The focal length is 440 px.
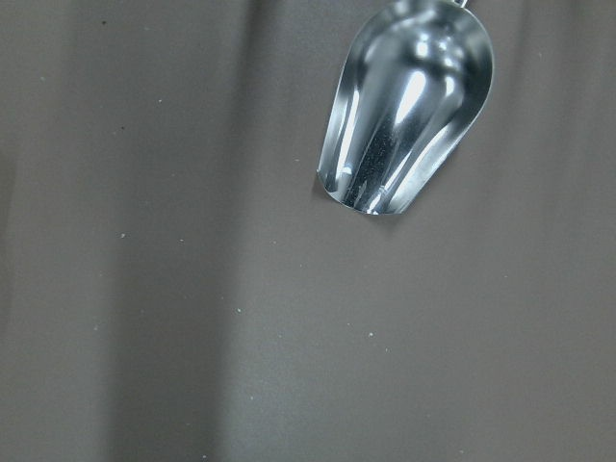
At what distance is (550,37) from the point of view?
332mm

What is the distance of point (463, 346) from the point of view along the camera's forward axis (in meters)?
0.346

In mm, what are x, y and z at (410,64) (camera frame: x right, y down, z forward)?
(69, -113, 304)

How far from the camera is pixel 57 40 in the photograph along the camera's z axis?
0.321m

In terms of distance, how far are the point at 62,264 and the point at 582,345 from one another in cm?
40.5

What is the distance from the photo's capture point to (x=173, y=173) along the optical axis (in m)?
0.331

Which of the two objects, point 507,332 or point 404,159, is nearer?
point 404,159

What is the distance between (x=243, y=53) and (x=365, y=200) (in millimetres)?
140

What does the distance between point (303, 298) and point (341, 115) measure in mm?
139

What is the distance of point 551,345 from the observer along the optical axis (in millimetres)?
348

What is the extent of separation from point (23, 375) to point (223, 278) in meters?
0.170

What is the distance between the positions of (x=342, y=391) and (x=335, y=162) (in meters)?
0.176

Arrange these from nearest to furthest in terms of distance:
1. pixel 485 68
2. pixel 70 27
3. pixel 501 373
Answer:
1. pixel 485 68
2. pixel 70 27
3. pixel 501 373

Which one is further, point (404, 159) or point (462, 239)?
point (462, 239)

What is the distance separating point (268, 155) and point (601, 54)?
0.263 m

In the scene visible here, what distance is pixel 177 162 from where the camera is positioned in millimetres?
330

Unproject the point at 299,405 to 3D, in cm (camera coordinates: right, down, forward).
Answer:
(-0.7, 13.7, 34.6)

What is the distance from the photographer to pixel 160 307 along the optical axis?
337mm

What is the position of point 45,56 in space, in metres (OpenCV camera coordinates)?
(-0.191, -0.126, 0.322)

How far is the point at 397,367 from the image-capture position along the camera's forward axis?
346 mm

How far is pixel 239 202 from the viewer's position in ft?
1.095

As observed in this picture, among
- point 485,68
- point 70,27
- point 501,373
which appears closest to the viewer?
point 485,68
